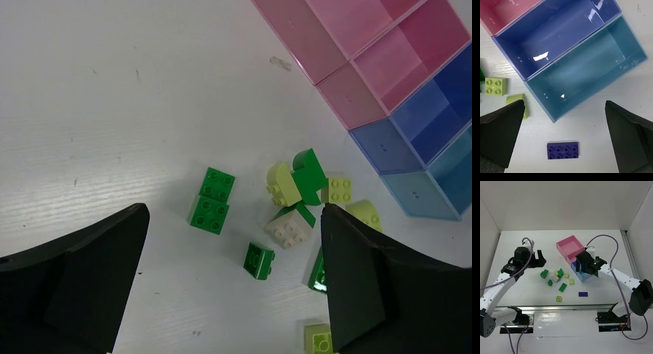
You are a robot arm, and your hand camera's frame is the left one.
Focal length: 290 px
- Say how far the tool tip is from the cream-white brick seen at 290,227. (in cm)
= 17.5
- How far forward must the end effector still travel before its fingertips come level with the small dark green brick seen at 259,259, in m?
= 0.045
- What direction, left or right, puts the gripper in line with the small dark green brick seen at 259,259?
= right
